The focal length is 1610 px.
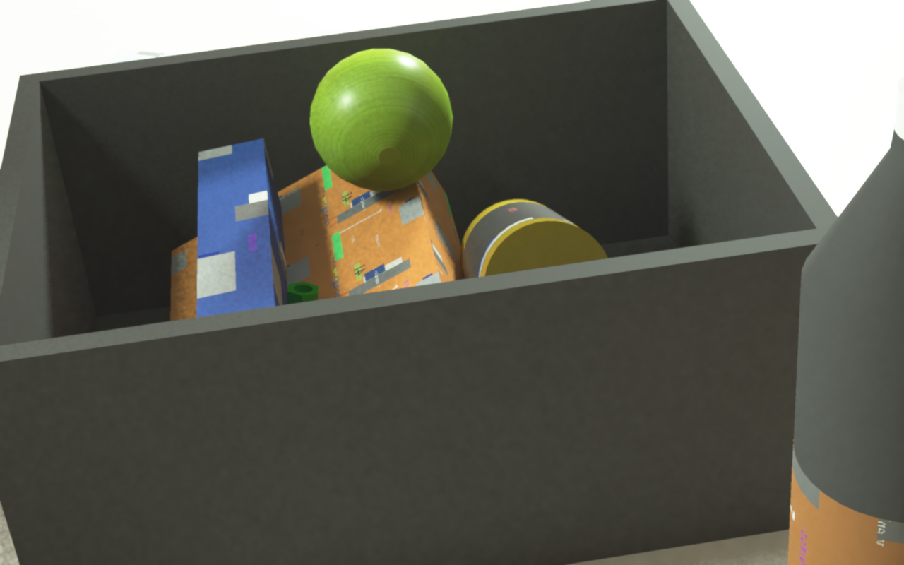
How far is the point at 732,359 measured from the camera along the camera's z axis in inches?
29.66

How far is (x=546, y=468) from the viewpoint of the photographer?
0.77 metres

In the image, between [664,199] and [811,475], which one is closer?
[811,475]

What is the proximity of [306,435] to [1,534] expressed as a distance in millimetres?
221

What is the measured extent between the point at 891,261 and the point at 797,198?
0.21 m

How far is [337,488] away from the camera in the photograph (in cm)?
76.2

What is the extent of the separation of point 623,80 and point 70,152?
33.9 centimetres

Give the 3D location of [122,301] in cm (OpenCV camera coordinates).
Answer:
(-21.0, 1.2, 102.5)

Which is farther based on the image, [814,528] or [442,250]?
[442,250]

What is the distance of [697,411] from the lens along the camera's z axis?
0.77 m

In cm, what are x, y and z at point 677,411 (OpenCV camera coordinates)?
(10.8, 6.1, 76.5)

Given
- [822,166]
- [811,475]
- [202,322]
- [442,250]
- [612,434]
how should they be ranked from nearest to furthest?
1. [811,475]
2. [202,322]
3. [612,434]
4. [442,250]
5. [822,166]

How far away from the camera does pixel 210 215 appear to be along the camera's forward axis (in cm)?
86.7

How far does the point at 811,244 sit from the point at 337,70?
0.28m

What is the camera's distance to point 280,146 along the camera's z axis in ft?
3.22

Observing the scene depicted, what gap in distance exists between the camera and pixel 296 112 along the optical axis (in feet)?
3.19

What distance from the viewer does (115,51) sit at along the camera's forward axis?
54.49 inches

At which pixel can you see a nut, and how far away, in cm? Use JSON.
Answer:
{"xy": [301, 292], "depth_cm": 84.4}
